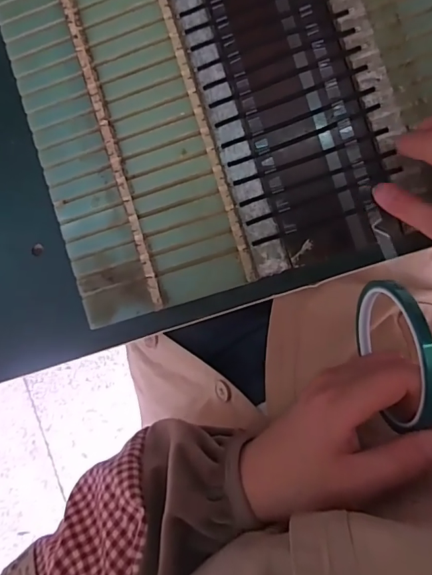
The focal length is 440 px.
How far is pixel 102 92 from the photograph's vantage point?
0.26m

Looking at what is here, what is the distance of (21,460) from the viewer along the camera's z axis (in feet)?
3.93

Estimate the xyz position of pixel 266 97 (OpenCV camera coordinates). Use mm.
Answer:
(30, -114, 245)

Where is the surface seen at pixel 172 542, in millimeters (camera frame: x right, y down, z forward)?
(-22, 134, 277)

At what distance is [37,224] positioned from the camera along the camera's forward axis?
0.29 meters

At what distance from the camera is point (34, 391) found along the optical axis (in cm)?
116.7

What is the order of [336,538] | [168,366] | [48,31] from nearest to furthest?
[336,538]
[48,31]
[168,366]

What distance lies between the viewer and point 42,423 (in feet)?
3.84

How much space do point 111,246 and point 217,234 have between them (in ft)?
0.22

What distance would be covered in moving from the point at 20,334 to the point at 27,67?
171 millimetres

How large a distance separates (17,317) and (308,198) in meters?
0.20

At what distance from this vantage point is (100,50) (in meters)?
0.25

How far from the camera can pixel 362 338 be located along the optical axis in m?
0.32

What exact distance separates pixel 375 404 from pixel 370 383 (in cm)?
1.0

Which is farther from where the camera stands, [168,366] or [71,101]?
[168,366]

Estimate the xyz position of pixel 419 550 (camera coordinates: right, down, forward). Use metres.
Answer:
(0.081, 0.100, 0.192)

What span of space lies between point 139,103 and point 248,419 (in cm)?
26.1

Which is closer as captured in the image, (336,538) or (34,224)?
(336,538)

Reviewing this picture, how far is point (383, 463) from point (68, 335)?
19.6 centimetres

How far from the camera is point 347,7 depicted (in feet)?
0.74

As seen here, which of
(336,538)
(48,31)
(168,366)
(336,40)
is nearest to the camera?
(336,538)

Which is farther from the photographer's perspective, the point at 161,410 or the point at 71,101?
the point at 161,410

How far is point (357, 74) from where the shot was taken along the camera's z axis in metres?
0.23
